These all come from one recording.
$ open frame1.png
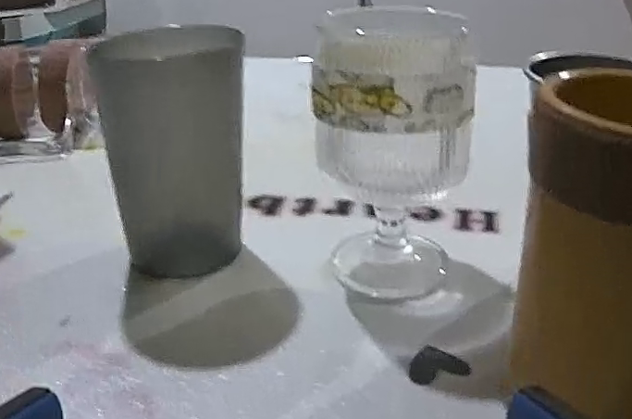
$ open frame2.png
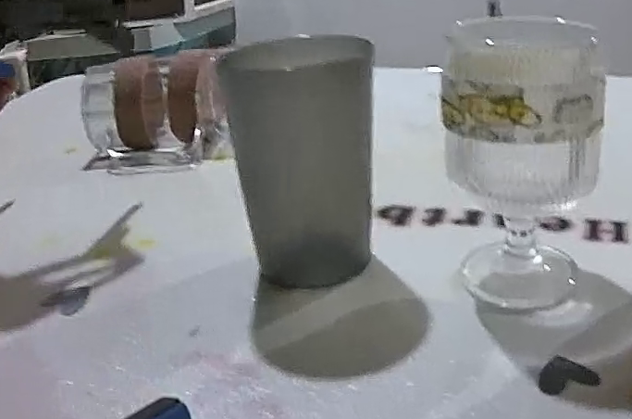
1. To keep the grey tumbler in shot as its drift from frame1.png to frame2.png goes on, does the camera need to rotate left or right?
Right
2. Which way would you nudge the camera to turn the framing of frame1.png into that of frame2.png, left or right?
Left
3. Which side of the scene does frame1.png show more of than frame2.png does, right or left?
Right
